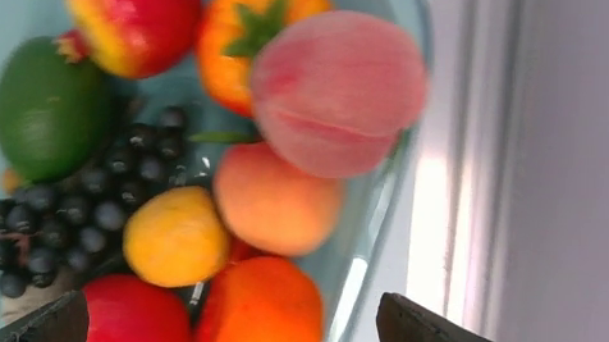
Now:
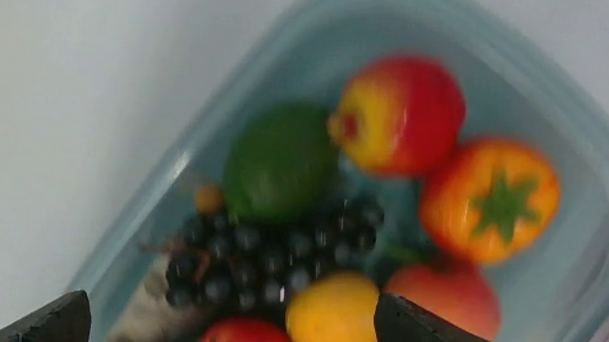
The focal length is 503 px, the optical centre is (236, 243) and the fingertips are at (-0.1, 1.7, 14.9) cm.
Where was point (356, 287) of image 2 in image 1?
[168, 200]
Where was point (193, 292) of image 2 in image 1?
[27, 274]
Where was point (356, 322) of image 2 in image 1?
[185, 233]
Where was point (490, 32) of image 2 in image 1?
out of view
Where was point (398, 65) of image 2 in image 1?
out of view
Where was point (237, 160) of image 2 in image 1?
[4, 129]
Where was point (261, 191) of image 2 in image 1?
[39, 146]
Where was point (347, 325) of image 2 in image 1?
[174, 239]
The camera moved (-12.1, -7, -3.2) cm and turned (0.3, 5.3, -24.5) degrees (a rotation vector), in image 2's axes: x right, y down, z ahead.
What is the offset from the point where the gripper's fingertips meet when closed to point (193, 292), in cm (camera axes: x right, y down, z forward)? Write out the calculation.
In image 1: (27, 274)
Lens distortion: small
Corrected for the turn = (27, 274) rotated by (-0.3, -5.3, 24.5) degrees = (-23, 174)
Parallax in x = -23 - 193 = -216 px
Pixels from centre = -23 - 236 = -259 px
Depth = (focal length * move right - pixels from centre * move ahead) / parallax = (503 * (-12.1) - (-259) * (-3.2)) / (-216) = (-6086.3 - 828.8) / (-216) = -6915.1 / (-216) = 32.0 cm
Right of the camera = (x - centre x) * depth / focal length = (193 - 236) * 32.0 / 503 = -2.7 cm
Down from the camera = (y - centre y) * depth / focal length = (292 - 243) * 32.0 / 503 = 3.1 cm
Offset = (right, down, depth) - fingertips = (-2.7, 3.1, 32.0) - (-0.1, 1.7, 14.9) = (-2.6, 1.4, 17.1) cm
Is that point where the fingertips would close? no
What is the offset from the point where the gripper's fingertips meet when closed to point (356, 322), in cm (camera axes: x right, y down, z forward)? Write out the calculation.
In image 1: (185, 233)
Lens distortion: small
Corrected for the turn = (185, 233) rotated by (-0.3, -5.3, 24.5) degrees = (147, 205)
Parallax in x = 147 - 356 = -209 px
Pixels from centre = 147 - 236 = -89 px
Depth = (focal length * move right - pixels from centre * move ahead) / parallax = (503 * (-12.1) - (-89) * (-3.2)) / (-209) = (-6086.3 - 284.8) / (-209) = -6371.1 / (-209) = 30.5 cm
Right of the camera = (x - centre x) * depth / focal length = (356 - 236) * 30.5 / 503 = 7.3 cm
Down from the camera = (y - centre y) * depth / focal length = (322 - 243) * 30.5 / 503 = 4.8 cm
Offset = (right, down, depth) - fingertips = (7.3, 4.8, 30.5) - (-0.1, 1.7, 14.9) = (7.4, 3.1, 15.6) cm
Is that point where the fingertips would close? no
